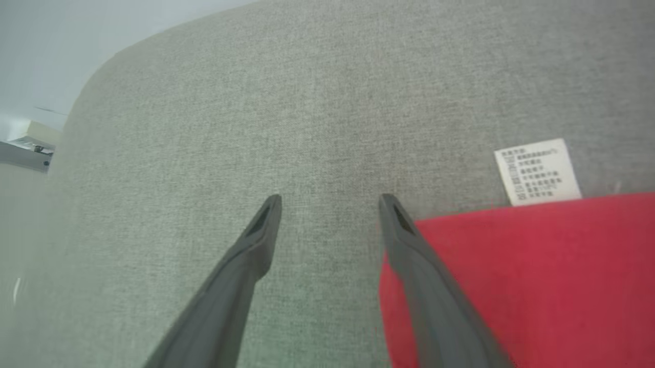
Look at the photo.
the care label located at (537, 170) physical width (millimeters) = 27
